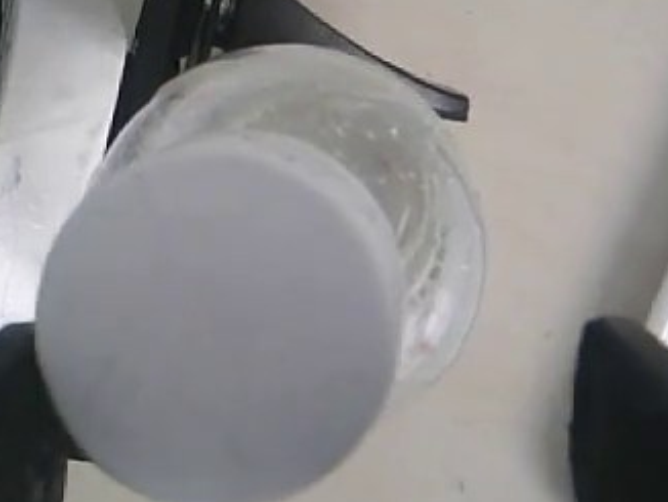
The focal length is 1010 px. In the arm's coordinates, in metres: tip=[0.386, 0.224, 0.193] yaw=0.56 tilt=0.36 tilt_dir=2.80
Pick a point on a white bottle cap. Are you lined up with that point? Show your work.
White bottle cap: at (224, 285)
Spot straight below the gripper: (324, 398)
Gap right in the image ≈ -0.006 m
Gap up in the image ≈ 0.018 m
Image right, in the arm's axes = (cos(yaw), sin(yaw)) = (cos(0.56), sin(0.56)) = (0.847, 0.531)
Image up, in the arm's axes = (-sin(yaw), cos(yaw)) = (-0.531, 0.847)
Move = gap right × image right + gap up × image up = -0.006 × (0.847, 0.531) + 0.018 × (-0.531, 0.847) = (-0.015, 0.012) m
Target = tip + move = (0.386, 0.224) + (-0.015, 0.012) = (0.371, 0.236) m
Length of the move = √((-0.015)² + 0.012²) = 0.019 m
Lined up (within 0.02 m)? 0.019 < 0.02, so yes
